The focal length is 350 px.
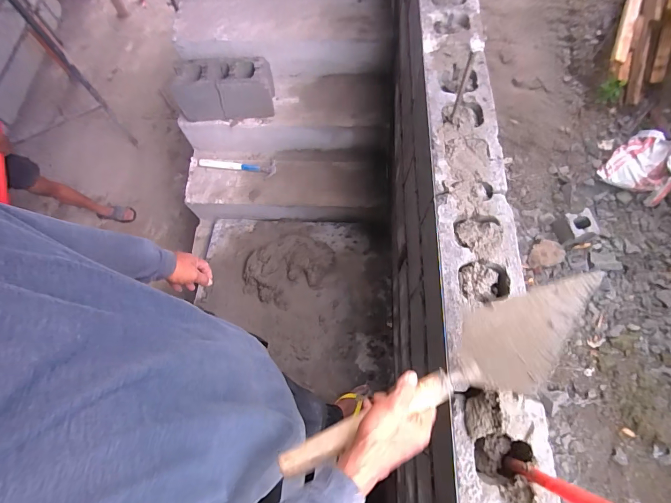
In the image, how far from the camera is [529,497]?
20.55 inches

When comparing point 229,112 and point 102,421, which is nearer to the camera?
point 102,421

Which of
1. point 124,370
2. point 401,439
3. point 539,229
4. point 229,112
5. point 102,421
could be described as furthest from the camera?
point 539,229

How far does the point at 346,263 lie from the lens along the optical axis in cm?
172.2

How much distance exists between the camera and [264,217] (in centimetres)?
187.5

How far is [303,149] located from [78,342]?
167.6 centimetres

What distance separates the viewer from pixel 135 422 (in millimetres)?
238

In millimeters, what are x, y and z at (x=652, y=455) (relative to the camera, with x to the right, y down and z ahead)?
(1828, 1177, 1991)

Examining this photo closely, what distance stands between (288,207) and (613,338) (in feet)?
7.321

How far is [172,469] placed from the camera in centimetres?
24.9

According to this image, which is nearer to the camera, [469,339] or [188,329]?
[188,329]

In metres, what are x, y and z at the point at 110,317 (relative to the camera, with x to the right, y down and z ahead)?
(-0.186, 0.054, 0.285)

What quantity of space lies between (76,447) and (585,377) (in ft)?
8.974

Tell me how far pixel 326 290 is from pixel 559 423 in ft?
5.543

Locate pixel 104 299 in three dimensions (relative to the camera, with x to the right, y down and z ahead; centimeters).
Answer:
(-19.7, 4.1, 29.5)

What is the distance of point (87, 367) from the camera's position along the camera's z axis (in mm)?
237

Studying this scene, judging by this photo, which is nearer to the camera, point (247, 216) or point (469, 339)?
point (469, 339)

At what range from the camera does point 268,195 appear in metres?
1.754

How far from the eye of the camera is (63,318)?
0.772ft

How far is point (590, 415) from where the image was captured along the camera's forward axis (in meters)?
2.094

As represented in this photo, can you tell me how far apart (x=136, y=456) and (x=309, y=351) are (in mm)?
1350

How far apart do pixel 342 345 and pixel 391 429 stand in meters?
1.120

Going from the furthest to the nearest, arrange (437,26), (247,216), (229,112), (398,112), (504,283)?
1. (247,216)
2. (229,112)
3. (398,112)
4. (437,26)
5. (504,283)
